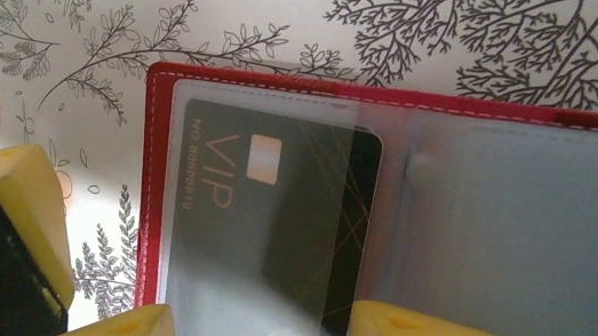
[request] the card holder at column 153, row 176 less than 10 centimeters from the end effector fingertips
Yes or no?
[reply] Yes
